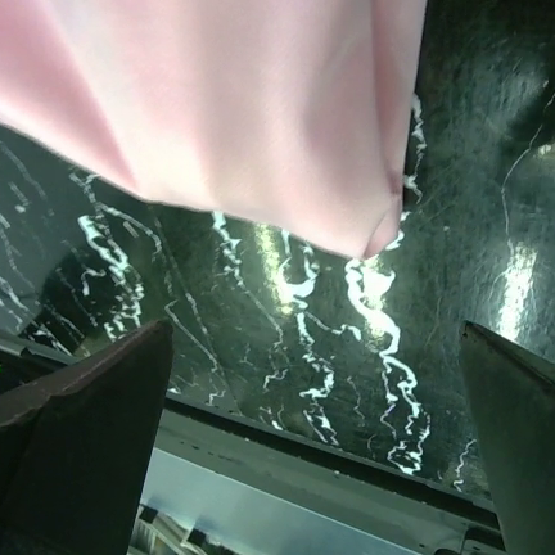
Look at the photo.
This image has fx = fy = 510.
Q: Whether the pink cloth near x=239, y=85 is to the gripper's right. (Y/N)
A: N
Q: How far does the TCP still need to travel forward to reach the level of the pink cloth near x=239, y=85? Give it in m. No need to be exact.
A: 0.04
